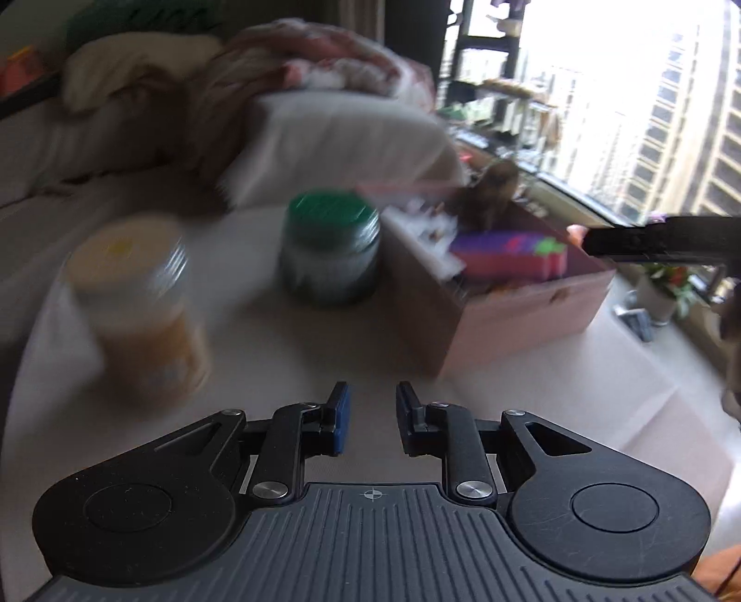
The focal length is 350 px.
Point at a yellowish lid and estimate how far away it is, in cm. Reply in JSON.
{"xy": [140, 247], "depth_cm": 14.9}
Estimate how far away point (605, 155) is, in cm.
187.6
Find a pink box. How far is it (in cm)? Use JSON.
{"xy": [454, 335], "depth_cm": 21.0}
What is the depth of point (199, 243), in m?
0.336
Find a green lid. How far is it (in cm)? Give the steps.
Pixel: (328, 220)
Opposite edges: (286, 220), (378, 220)
Span in pixels = 378 - 286 = 92 px
Actual span ≈ 6.6 cm
Distance from the camera = focal length × actual span / span in pixels = 350 × 6.6 / 92 = 25.1 cm
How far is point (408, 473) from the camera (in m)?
0.183
